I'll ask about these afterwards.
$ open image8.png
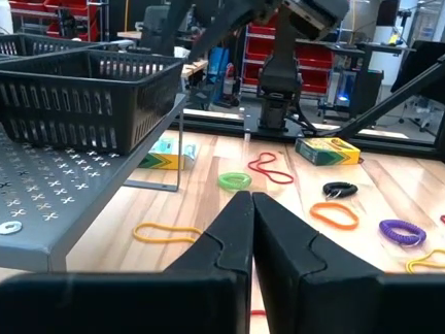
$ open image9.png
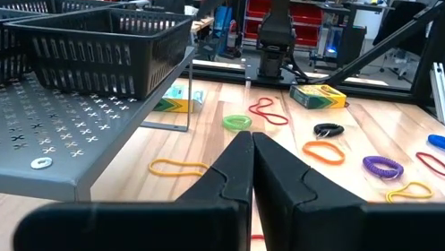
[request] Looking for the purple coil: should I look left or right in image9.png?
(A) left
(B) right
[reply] (B)
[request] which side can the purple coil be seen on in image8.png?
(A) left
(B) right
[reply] (B)
